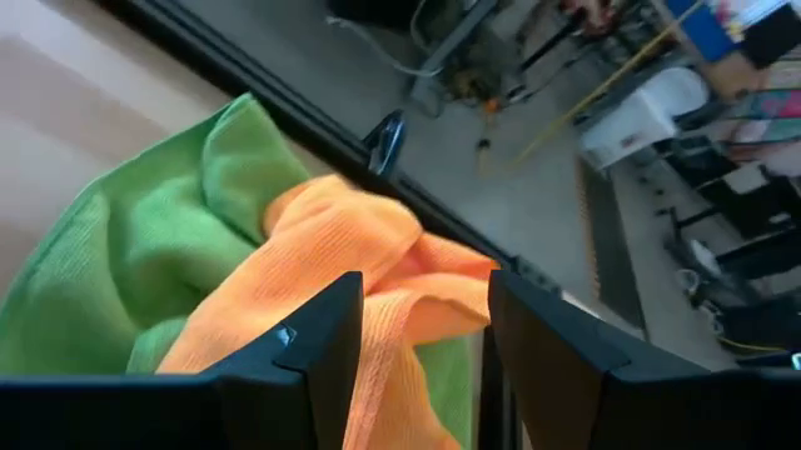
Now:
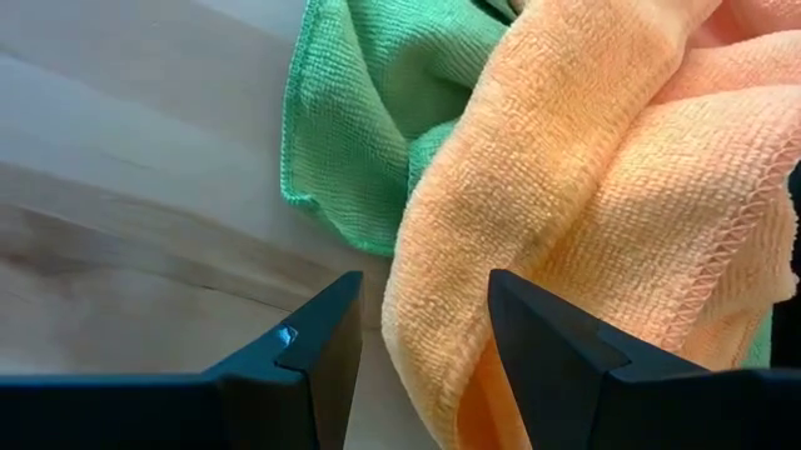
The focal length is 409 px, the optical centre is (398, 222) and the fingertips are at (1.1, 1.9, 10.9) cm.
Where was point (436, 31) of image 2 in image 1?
[187, 248]
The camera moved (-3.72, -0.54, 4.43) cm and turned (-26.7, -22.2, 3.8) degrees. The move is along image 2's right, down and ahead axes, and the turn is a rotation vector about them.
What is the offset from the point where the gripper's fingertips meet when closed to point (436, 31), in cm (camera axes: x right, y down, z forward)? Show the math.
Match in image 1: (187, 248)
Lens distortion: small
Corrected for the turn = (187, 248) rotated by (26.7, 22.2, -3.8) degrees = (351, 63)
Shift in x = 351 - 436 = -85 px
Pixels from centre = 351 - 398 = -47 px
Depth = (focal length * move right - pixels from centre * move ahead) / shift = (409 * (-3.72) - (-47) * 4.43) / (-85) = (-1521.48 - (-208.21)) / (-85) = -1313.27 / (-85) = 15.5 cm
Right of the camera = (x - centre x) * depth / focal length = (436 - 398) * 15.5 / 409 = 1.4 cm
Down from the camera = (y - centre y) * depth / focal length = (31 - 222) * 15.5 / 409 = -7.2 cm
From the fingertips = (right, down, depth) - fingertips = (1.4, -7.2, 15.5) - (1.1, 1.9, 10.9) = (0.3, -9.1, 4.6) cm
Between the fingers? no
